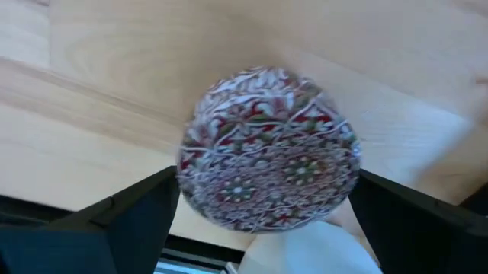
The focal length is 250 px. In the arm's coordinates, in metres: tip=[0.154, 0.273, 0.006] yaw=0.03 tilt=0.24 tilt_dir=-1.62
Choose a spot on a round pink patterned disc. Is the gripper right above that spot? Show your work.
Round pink patterned disc: pixel (268, 157)
Spot straight below the gripper: (266, 177)
Error right in the image ≈ -0.002 m
Error up in the image ≈ 0.025 m
Image right, in the arm's axes = (cos(yaw), sin(yaw)) = (cos(0.03), sin(0.03)) = (1.000, 0.030)
Image up, in the arm's axes = (-sin(yaw), cos(yaw)) = (-0.030, 1.000)
Move = error right * image right + error up * image up = -0.002 * (1.000, 0.030) + 0.025 * (-0.030, 1.000) = (-0.003, 0.025) m
Goal = tip + move = (0.154, 0.273) + (-0.003, 0.025) = (0.151, 0.298) m
Distance to move = sqrt((-0.003)^2 + 0.025^2) = 0.025 m
Lined up (within 0.02 m)? 0.025 >= 0.02, so no
